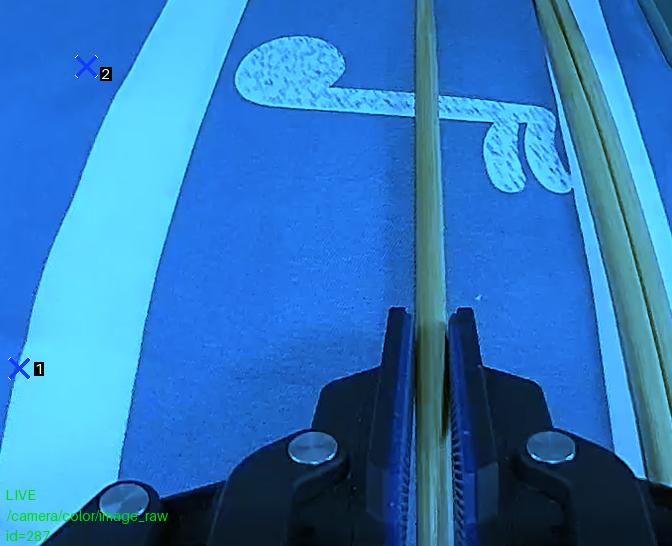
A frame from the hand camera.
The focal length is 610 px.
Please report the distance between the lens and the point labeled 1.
4.9 inches
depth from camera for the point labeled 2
6.8 inches
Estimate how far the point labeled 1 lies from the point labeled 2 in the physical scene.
3.9 inches
